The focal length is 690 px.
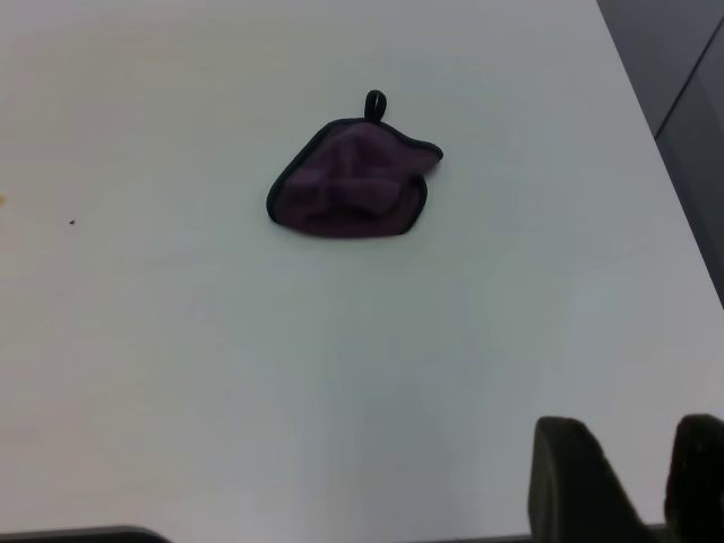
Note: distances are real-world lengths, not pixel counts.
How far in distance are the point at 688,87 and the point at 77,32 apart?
0.689m

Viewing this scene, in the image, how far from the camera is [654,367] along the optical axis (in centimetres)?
52.9

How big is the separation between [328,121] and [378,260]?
0.164 metres

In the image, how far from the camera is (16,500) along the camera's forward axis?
0.464 metres

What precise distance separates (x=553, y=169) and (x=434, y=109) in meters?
0.128

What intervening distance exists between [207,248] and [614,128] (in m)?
0.399

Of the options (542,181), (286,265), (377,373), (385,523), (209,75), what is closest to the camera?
(385,523)

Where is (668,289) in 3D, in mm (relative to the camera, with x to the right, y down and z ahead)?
(255, 9, 568)

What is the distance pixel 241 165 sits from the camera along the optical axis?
0.624 metres

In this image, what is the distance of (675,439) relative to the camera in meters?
0.497

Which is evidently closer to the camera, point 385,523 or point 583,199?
point 385,523

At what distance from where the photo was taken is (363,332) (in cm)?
53.7

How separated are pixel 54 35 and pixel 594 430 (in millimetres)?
634

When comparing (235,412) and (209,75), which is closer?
(235,412)

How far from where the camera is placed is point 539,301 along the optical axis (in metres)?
0.557

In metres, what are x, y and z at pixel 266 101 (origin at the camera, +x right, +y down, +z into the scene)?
(-0.087, -0.171, 0.669)

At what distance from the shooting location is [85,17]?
0.726 meters

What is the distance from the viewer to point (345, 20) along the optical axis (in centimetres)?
73.6

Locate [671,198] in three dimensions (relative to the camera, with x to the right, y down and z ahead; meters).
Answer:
(0.281, -0.071, 0.620)

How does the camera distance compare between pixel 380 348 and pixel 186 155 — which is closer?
pixel 380 348

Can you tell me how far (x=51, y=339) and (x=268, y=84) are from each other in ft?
1.047

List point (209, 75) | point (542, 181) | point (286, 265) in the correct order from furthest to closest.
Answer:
point (209, 75), point (542, 181), point (286, 265)

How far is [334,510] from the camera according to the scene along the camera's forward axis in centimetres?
46.5
